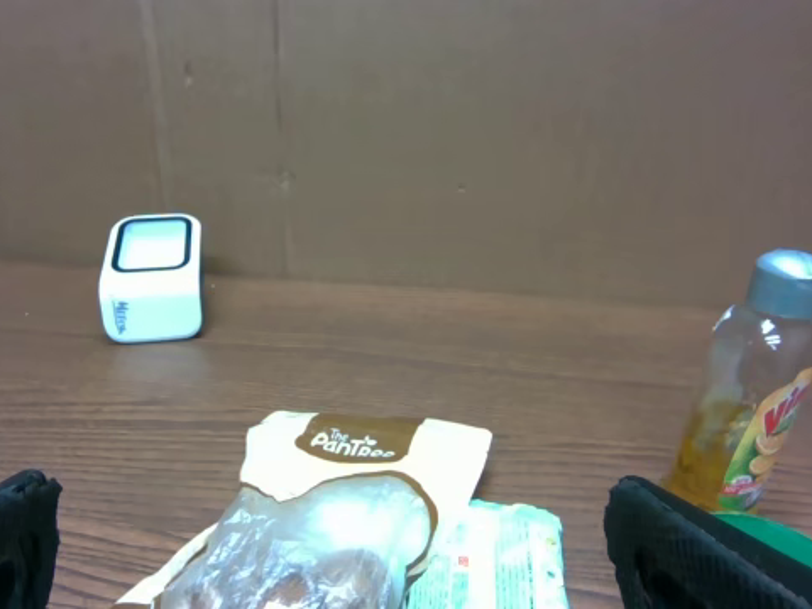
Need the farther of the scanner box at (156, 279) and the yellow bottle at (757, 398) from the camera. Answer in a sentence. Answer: In this photo, of the scanner box at (156, 279) and the yellow bottle at (757, 398), the more distant one is the scanner box.
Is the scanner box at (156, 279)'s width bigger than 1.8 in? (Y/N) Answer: Y.
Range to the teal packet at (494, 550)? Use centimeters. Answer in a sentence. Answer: Measured from the camera, the teal packet at (494, 550) is 27.4 cm away.
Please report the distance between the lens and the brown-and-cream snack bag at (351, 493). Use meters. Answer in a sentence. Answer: From where the picture was taken, the brown-and-cream snack bag at (351, 493) is about 0.288 m away.
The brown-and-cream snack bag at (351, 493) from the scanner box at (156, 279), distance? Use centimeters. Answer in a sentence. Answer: A string stretched from the brown-and-cream snack bag at (351, 493) to the scanner box at (156, 279) would measure 29.9 cm.
